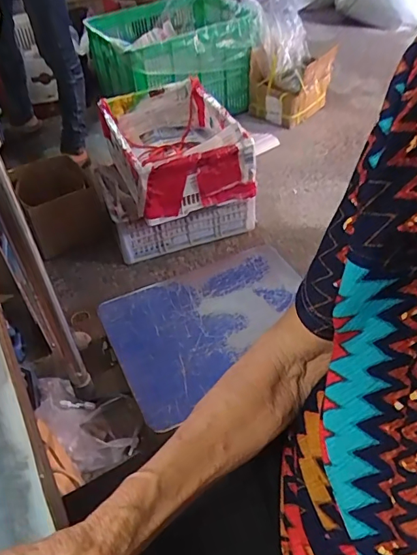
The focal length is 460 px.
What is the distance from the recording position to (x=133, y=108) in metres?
1.510

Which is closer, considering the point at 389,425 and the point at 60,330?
the point at 389,425

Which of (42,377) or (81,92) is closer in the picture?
(42,377)

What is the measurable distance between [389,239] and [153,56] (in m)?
1.623

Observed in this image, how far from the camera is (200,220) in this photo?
144.9cm

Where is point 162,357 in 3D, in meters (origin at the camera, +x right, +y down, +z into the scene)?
(-0.106, 0.185, 1.052)

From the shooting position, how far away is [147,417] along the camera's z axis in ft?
3.093

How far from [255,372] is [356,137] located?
5.970 ft

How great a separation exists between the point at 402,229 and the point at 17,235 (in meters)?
0.669

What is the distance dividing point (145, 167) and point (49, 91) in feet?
4.646

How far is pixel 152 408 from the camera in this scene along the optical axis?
3.128ft

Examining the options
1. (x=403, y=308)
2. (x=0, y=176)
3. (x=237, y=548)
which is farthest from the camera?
(x=0, y=176)

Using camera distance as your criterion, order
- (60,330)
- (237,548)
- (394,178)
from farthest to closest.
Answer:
(60,330) > (237,548) > (394,178)

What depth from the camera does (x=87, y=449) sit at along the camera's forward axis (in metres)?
0.977

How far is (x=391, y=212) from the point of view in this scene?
0.245 metres

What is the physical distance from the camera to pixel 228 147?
1245 mm

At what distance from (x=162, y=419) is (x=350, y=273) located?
75.7 cm

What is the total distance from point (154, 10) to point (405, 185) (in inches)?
79.48

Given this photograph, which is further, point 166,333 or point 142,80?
point 142,80

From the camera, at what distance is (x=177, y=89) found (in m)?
1.498

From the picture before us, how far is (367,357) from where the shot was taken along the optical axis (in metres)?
0.286

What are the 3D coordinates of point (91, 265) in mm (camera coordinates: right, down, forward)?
(-390, -35, 1539)

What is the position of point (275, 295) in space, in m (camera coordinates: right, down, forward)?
(0.167, 0.049, 1.171)
